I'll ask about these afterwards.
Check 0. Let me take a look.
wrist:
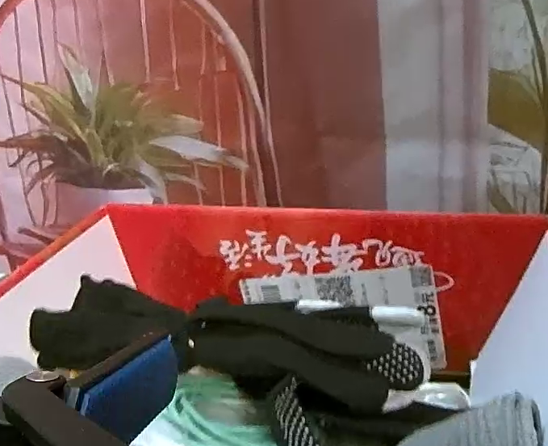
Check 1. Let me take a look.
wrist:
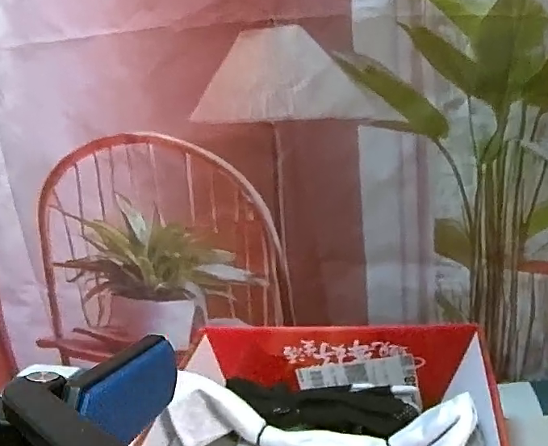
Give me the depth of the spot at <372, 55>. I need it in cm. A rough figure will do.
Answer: 71cm.
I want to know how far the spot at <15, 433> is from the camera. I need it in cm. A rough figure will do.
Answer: 9cm.
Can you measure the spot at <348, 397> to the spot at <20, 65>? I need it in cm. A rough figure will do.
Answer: 67cm.
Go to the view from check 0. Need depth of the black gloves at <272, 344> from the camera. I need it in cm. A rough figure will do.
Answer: 27cm.
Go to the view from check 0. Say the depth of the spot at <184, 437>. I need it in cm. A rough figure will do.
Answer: 26cm.
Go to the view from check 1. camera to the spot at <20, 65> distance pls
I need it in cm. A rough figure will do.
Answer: 84cm.
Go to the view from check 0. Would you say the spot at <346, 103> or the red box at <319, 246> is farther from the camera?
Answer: The spot at <346, 103>.
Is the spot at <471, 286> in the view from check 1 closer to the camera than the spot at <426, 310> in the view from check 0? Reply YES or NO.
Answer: NO.
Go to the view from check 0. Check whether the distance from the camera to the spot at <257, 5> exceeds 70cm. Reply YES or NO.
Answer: NO.
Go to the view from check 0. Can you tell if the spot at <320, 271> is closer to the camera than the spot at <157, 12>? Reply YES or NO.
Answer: YES.
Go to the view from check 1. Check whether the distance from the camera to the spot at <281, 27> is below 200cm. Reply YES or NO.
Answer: YES.
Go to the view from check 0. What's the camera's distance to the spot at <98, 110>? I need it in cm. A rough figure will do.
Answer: 63cm.
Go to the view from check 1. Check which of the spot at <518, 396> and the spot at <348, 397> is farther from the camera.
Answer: The spot at <518, 396>.
